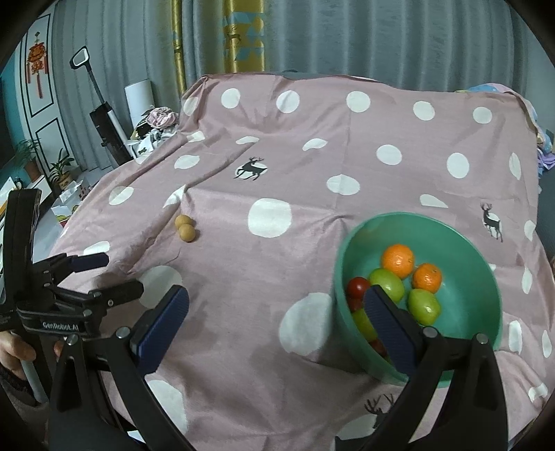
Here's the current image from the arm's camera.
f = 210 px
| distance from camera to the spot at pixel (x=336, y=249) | 0.252 metres. |
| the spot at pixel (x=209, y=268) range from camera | 0.274 metres. |
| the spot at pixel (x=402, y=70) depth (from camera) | 0.648 metres. |
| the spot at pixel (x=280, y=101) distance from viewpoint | 0.545 metres. |
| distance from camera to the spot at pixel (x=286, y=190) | 0.392 metres. |
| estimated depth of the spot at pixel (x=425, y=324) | 0.180 metres. |
